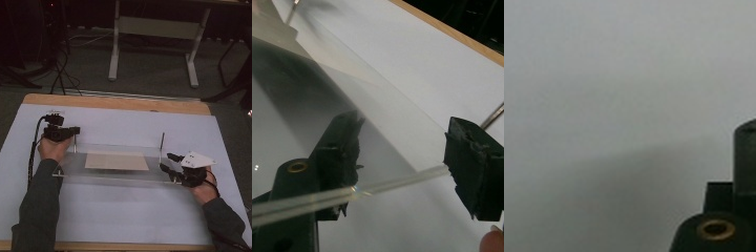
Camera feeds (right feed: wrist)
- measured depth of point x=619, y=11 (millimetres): 170
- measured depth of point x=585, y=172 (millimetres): 137
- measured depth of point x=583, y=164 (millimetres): 138
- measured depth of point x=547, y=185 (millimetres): 133
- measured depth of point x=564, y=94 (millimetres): 149
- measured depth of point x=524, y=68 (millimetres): 151
